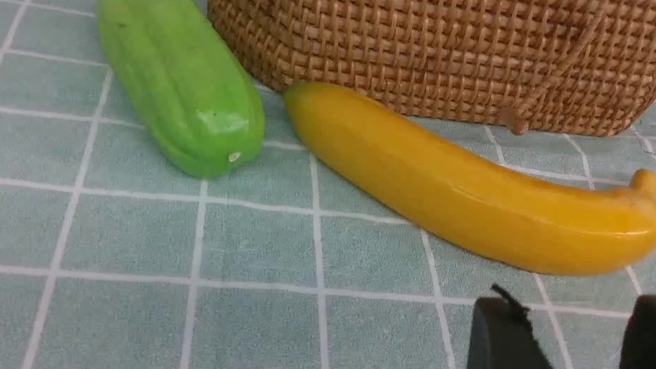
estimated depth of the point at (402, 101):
0.310 m
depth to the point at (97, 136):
0.274 m
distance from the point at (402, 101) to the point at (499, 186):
0.077 m
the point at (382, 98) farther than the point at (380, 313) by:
0.066 m
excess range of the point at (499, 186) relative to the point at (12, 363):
0.057 m
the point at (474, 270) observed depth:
0.270 m
